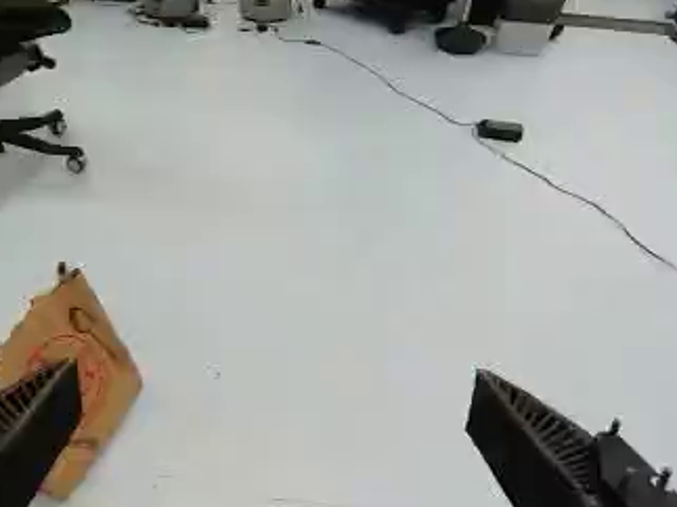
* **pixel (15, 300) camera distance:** 128 cm
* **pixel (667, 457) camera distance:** 115 cm
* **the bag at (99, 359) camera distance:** 99 cm
